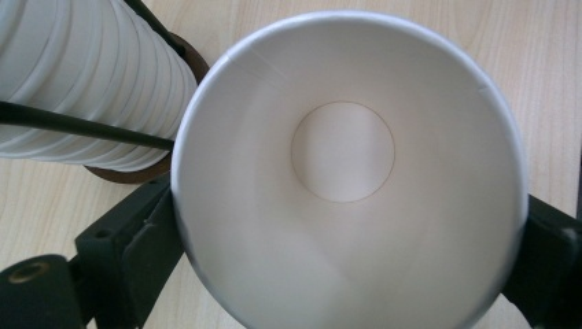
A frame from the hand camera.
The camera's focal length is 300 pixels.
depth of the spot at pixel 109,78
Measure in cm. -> approximately 11.8 centimeters
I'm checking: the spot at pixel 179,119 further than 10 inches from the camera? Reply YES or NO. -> NO
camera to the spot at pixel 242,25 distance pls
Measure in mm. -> approximately 211 millimeters
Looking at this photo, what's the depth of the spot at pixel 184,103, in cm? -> approximately 17.6 centimeters
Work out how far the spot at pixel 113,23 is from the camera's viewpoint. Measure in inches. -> approximately 4.7 inches
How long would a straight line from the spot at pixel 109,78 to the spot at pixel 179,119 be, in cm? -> approximately 5.7 centimeters
